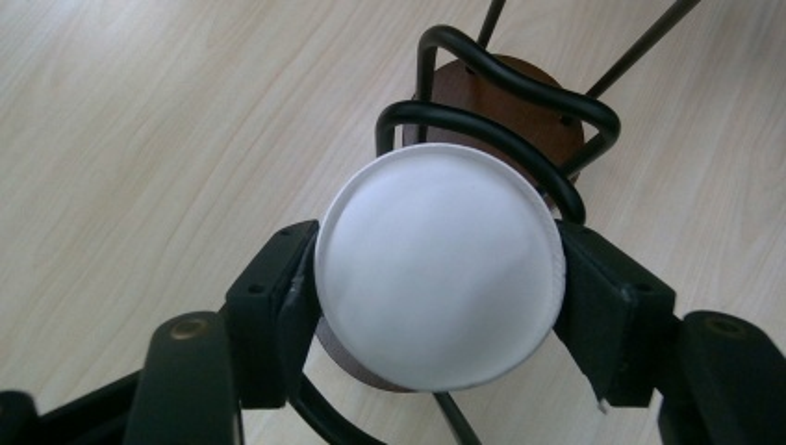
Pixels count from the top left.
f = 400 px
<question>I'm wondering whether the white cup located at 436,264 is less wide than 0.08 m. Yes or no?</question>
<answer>yes</answer>
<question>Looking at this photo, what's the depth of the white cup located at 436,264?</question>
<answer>roughly 8.2 cm</answer>
